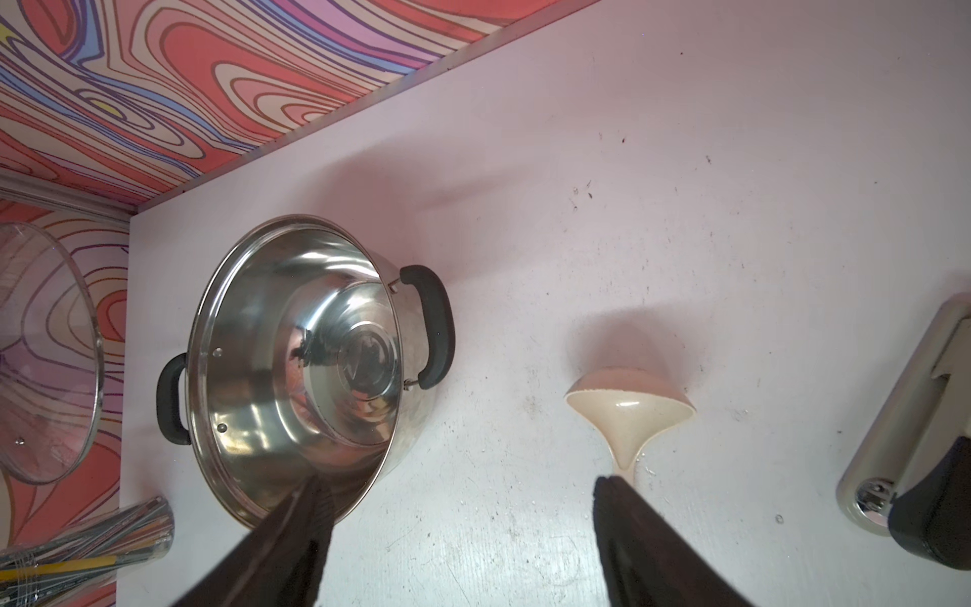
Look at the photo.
What's the remaining forward stroke to the long cream-beige plastic spoon at x=625, y=399 (centimetres)?
Answer:
14.6
How far is the steel pot at x=315, y=361 from where the picture was taken (centimetres)?
Answer:
43.9
Could you tell me how far to the left or right the long cream-beige plastic spoon at x=625, y=399 is from the fingers (centimetres)? Count right as positive.
Answer:
+12.2
Before grasping the steel pot at x=315, y=361, should you move the gripper right? (yes/no)
Answer:
no
